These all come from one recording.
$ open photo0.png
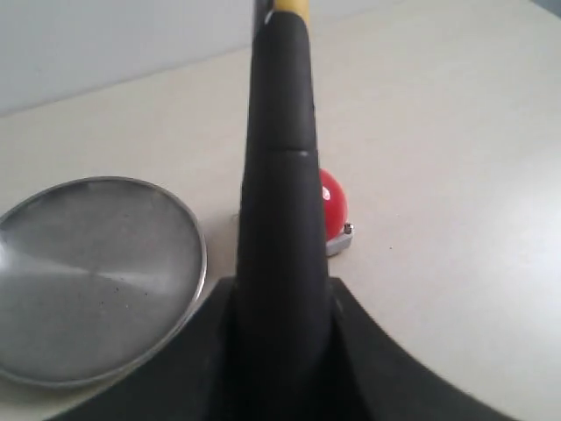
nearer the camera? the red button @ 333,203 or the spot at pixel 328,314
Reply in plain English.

In the depth comparison of the red button @ 333,203 and the spot at pixel 328,314, the closer one is the spot at pixel 328,314.

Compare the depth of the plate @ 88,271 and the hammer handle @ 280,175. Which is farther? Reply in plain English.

In this photo, of the plate @ 88,271 and the hammer handle @ 280,175, the more distant one is the plate.

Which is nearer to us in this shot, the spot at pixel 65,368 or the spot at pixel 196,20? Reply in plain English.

Looking at the spot at pixel 65,368 and the spot at pixel 196,20, the camera sits closer to the spot at pixel 65,368.

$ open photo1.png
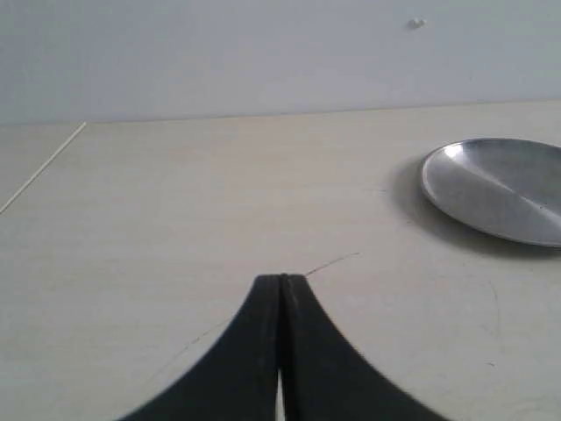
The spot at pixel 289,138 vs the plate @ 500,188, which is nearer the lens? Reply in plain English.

Between the spot at pixel 289,138 and the plate @ 500,188, the one closer to the camera is the plate @ 500,188.

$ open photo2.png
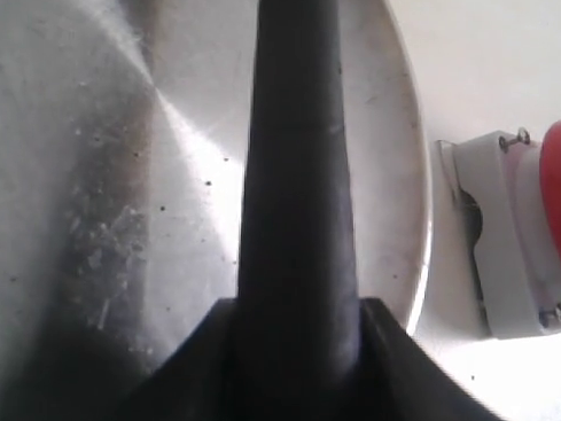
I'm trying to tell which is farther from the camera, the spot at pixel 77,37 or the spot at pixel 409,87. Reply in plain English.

Of the spot at pixel 77,37 and the spot at pixel 409,87, the more distant from the viewpoint is the spot at pixel 409,87.

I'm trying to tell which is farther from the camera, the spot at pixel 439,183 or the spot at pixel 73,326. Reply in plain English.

Comparing the spot at pixel 73,326 and the spot at pixel 439,183, the more distant object is the spot at pixel 439,183.

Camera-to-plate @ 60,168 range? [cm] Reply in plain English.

The distance from the camera to the plate @ 60,168 is 12.9 cm.

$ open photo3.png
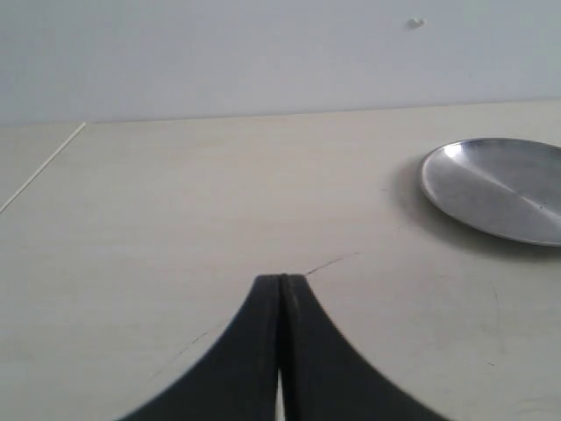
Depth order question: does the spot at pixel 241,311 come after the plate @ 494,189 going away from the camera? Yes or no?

no

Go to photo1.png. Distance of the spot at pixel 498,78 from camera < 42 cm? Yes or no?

no

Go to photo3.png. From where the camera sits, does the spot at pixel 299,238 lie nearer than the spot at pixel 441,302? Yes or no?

no

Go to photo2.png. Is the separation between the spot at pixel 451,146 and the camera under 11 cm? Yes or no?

no

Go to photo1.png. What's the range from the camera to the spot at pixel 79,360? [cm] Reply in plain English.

The spot at pixel 79,360 is at a depth of 32.3 cm.

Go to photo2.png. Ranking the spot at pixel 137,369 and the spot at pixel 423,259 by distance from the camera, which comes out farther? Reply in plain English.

Of the two, the spot at pixel 137,369 and the spot at pixel 423,259, the farther is the spot at pixel 423,259.

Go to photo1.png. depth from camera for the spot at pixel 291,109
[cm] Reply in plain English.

The spot at pixel 291,109 has a depth from the camera of 69.2 cm.

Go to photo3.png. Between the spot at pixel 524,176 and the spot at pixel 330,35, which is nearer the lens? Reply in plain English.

Measured from the camera, the closer of the spot at pixel 330,35 and the spot at pixel 524,176 is the spot at pixel 524,176.

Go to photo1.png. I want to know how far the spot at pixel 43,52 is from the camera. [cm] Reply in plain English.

The spot at pixel 43,52 sits 64.1 cm from the camera.

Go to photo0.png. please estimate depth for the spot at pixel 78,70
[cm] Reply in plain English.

As far as I can tell, the spot at pixel 78,70 is 53.9 cm from the camera.

